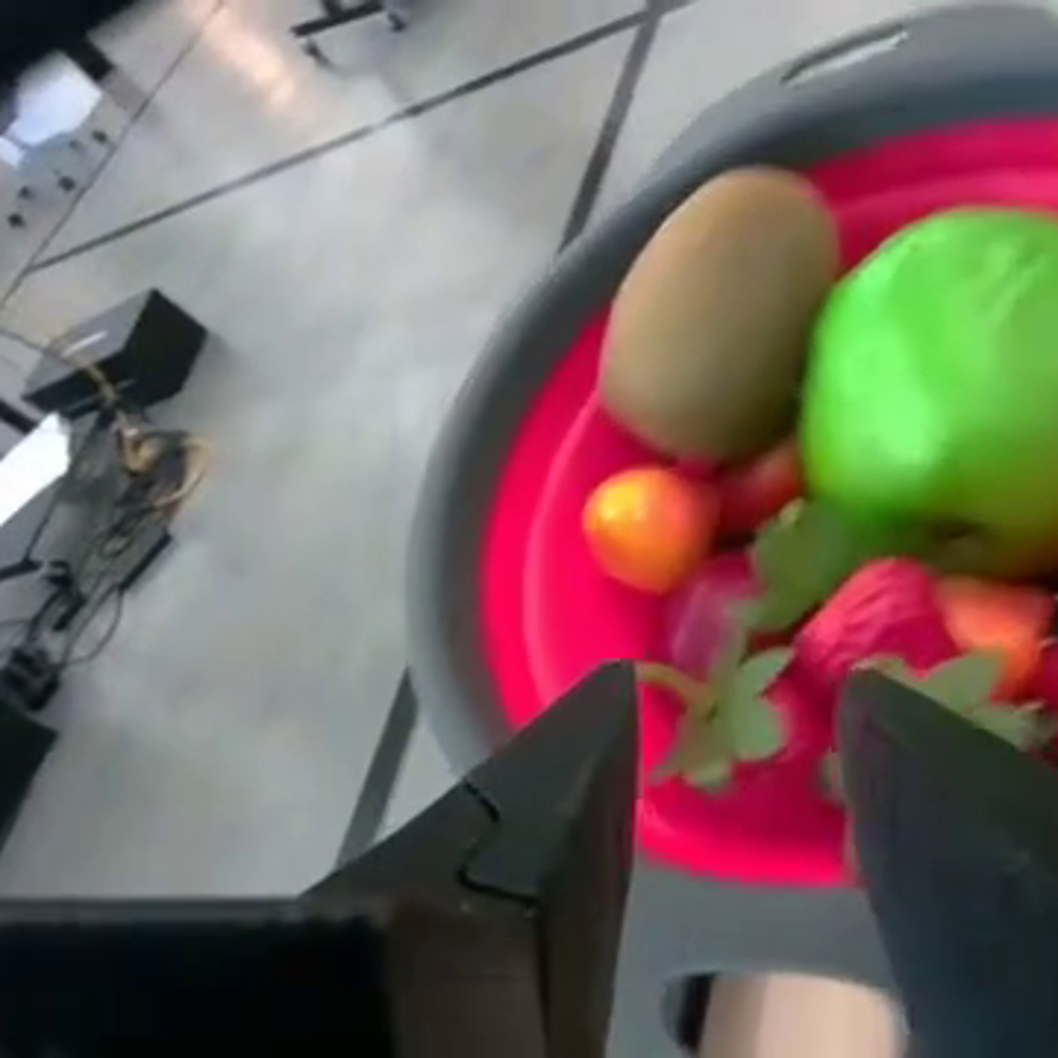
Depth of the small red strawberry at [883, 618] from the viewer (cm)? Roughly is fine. 17 centimeters.
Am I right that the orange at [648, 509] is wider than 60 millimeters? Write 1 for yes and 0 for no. 0
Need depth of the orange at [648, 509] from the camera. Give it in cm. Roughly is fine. 22 centimeters.
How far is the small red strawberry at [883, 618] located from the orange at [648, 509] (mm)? 68 millimeters.
